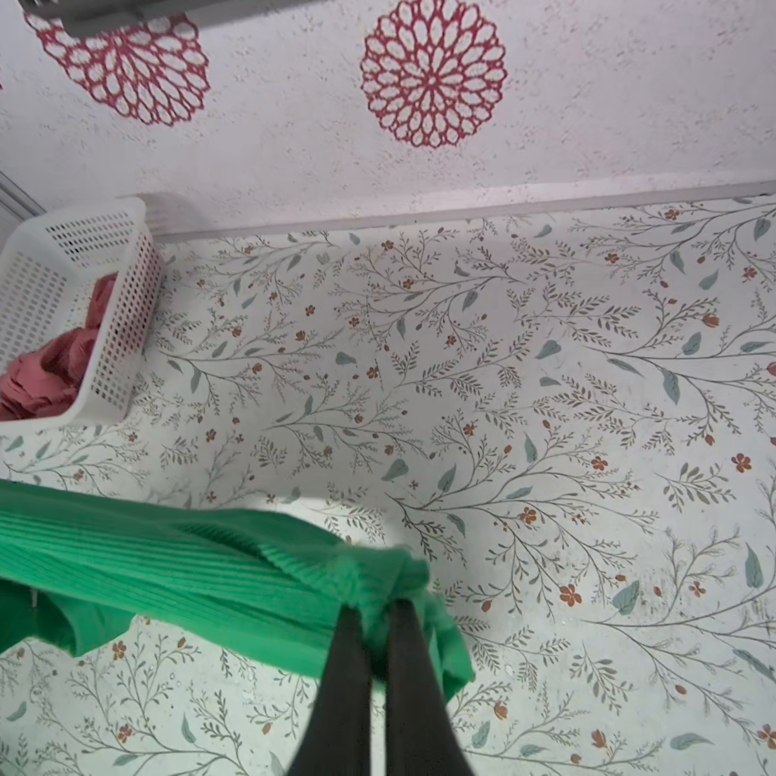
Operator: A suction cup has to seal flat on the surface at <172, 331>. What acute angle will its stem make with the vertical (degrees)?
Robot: 0°
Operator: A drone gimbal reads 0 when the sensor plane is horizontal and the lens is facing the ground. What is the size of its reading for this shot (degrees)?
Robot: 27°
